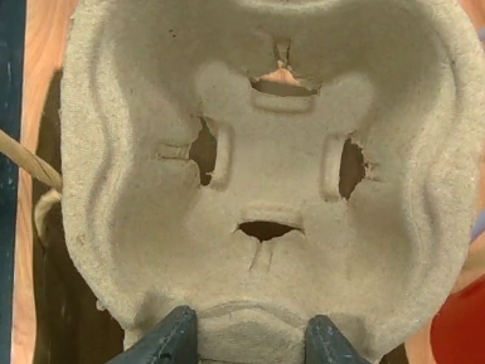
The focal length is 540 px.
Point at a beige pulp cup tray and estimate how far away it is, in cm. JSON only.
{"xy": [267, 147], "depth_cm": 17.1}
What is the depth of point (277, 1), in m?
0.132
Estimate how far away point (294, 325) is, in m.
0.143
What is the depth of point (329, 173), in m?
0.169
